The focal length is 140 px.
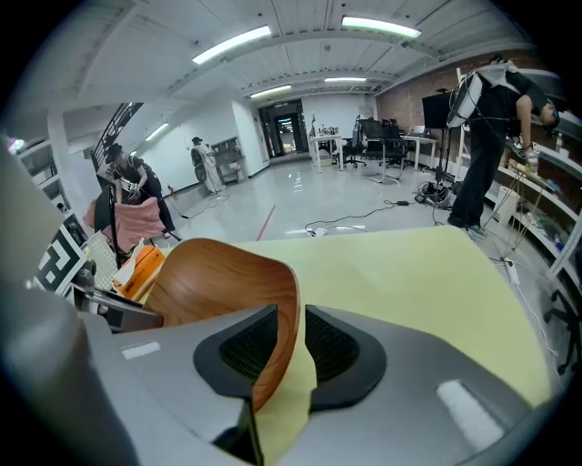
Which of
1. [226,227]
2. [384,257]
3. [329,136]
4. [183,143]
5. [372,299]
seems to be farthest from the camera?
[183,143]

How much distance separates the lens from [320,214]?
127.7 centimetres

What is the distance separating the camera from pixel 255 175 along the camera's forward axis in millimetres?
4036

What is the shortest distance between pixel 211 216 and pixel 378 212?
2.133 meters

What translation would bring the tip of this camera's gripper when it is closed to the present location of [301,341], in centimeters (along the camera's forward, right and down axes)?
(3.6, 1.9, 7.4)

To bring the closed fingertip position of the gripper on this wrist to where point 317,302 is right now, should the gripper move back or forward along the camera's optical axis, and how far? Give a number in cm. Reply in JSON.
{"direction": "forward", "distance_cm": 7.4}

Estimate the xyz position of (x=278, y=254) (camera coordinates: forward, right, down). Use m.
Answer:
(0.276, -0.026, 0.036)

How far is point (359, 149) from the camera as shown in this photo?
101.91 inches

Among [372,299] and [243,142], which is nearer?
[372,299]

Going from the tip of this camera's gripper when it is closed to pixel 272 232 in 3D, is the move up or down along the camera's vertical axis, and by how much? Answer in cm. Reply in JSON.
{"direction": "up", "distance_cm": 9.0}

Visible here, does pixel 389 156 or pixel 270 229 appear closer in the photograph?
pixel 270 229

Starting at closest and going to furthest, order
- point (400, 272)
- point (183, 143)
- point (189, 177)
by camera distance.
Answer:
point (400, 272), point (183, 143), point (189, 177)

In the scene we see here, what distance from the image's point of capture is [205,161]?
2.649 metres

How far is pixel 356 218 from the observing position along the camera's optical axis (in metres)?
1.106

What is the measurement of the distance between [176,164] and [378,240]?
571.8 cm

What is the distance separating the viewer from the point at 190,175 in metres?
3.738

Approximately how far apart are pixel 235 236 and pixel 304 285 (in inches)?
46.63

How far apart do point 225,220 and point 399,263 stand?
5.787ft

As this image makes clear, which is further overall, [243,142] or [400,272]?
[243,142]

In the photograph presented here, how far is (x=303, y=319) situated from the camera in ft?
0.551

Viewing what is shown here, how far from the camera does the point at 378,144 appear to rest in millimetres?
1588

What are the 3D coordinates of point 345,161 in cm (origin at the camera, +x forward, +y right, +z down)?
(297.1, 129.9, -183.1)

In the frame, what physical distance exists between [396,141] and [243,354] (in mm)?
2746

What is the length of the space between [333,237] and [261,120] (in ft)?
20.327

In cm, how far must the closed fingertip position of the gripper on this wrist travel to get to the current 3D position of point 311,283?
11.1

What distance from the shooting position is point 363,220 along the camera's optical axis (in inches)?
41.91

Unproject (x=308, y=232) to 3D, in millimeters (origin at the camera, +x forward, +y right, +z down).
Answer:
(969, 122, -30)
